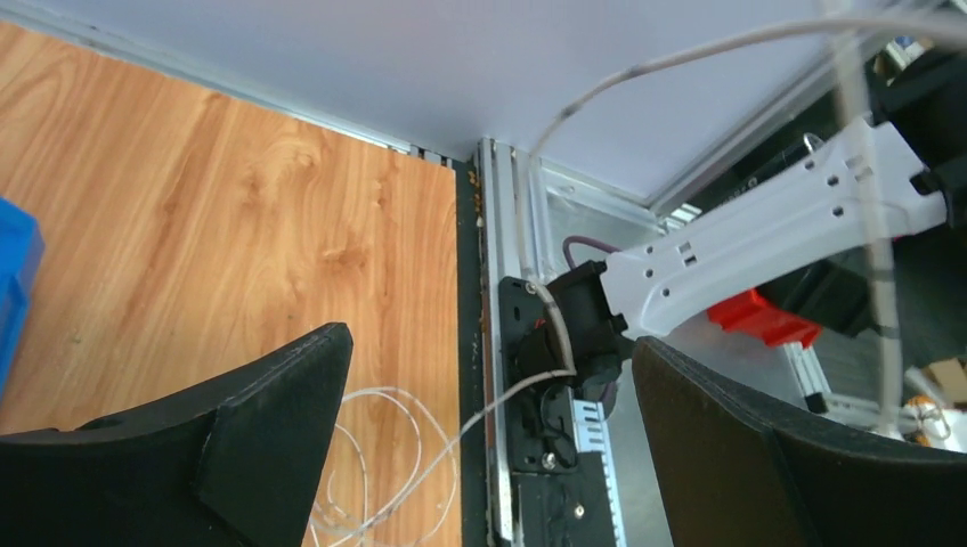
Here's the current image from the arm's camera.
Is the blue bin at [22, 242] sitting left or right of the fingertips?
For alignment with the blue bin at [22, 242], the direction of travel is left.

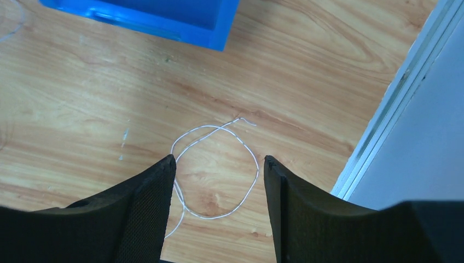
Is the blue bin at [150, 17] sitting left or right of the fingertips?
For alignment with the blue bin at [150, 17], the direction of travel is left.

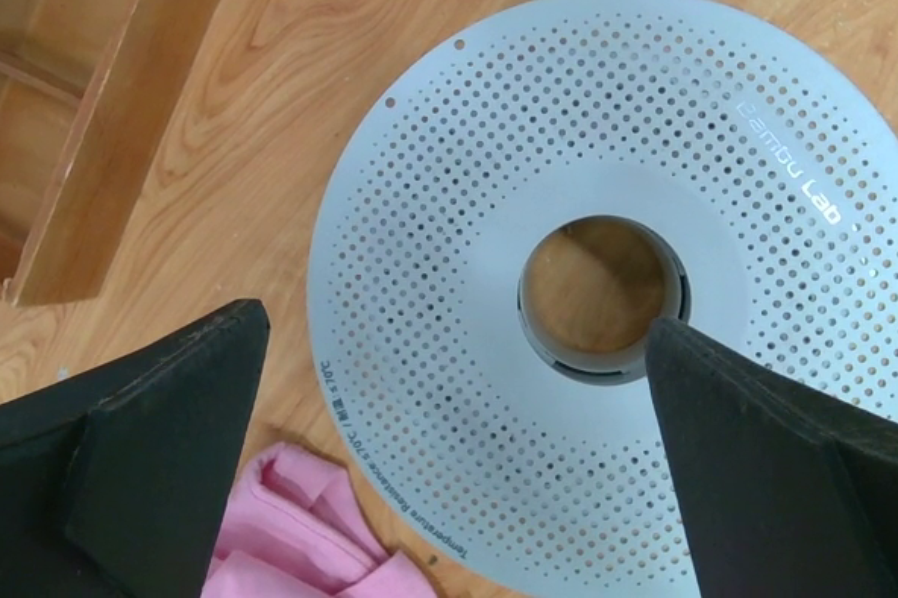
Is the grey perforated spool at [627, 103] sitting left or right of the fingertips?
For alignment with the grey perforated spool at [627, 103], the direction of travel is right.

